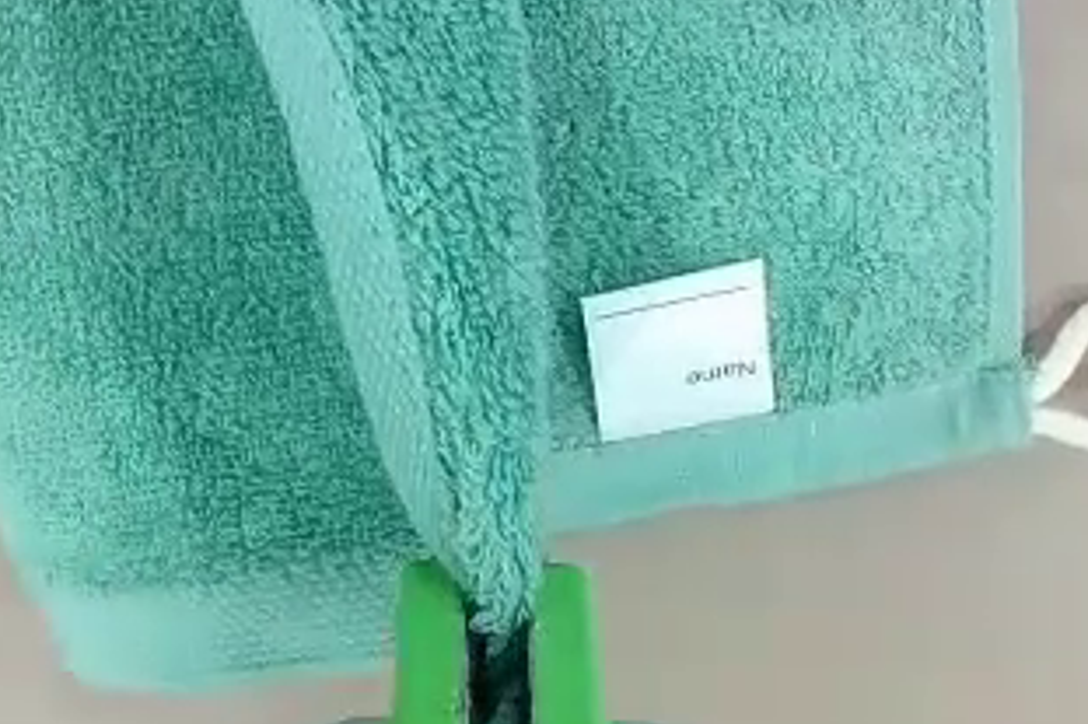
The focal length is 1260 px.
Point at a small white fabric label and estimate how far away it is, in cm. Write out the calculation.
Location: (676, 344)
Endpoints: (594, 368), (769, 334)
Size in the image = sqrt((769 - 594)**2 + (368 - 334)**2) = 178 px
Actual size ~ 3.1 cm
Depth = focal length * actual size / size in the image = 1260 * 3.1 / 178 = 21.9 cm
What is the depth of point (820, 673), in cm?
24.8
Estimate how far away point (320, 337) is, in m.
0.208
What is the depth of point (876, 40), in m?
0.202
